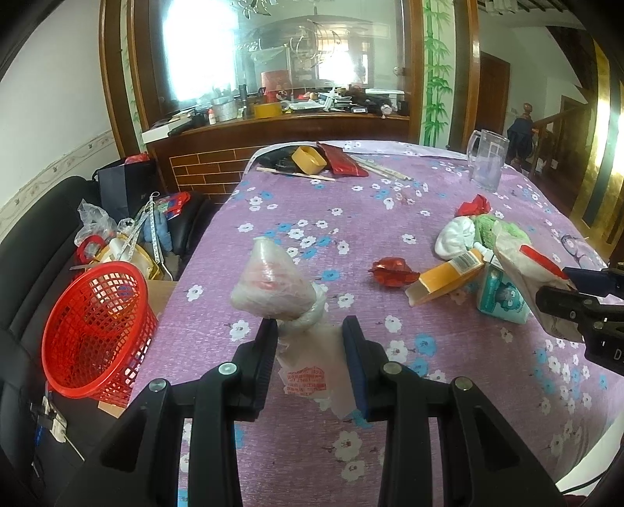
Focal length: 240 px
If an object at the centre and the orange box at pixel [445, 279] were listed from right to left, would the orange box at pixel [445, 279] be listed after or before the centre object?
before

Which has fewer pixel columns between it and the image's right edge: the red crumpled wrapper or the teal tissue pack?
the teal tissue pack

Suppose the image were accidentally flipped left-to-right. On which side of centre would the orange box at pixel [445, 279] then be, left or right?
left

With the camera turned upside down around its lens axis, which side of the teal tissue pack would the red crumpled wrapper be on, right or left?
right

